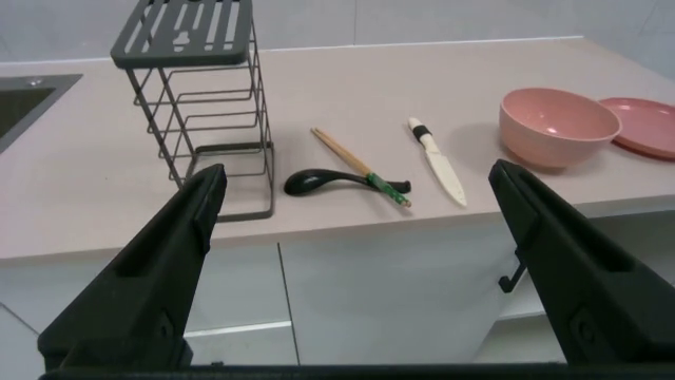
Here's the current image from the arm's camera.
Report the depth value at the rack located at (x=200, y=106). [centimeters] Around 63.8 cm.
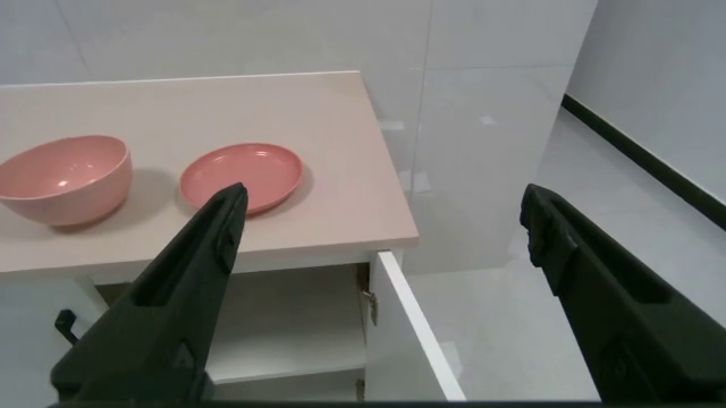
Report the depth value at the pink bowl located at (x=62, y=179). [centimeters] Around 48.9 cm.
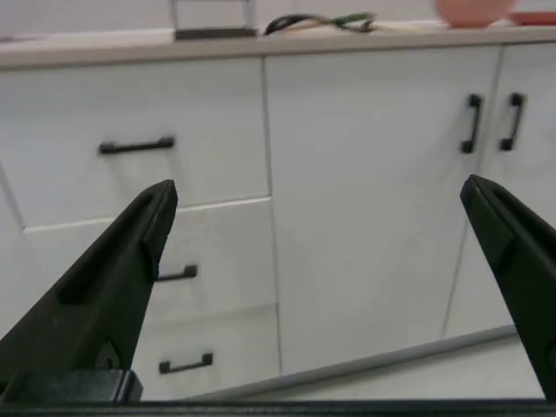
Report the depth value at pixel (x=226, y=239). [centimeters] Around 64.5 cm.
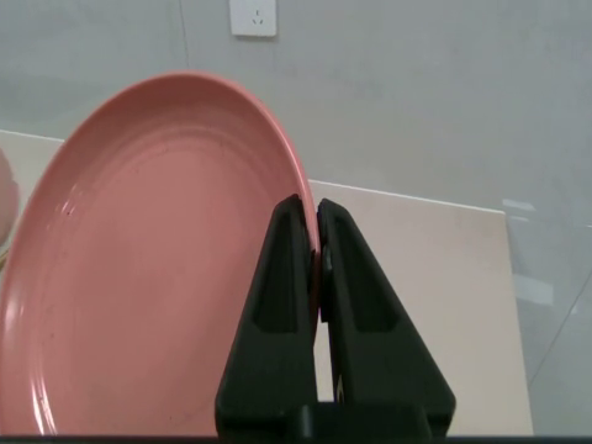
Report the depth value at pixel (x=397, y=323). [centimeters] Around 7.9 cm.
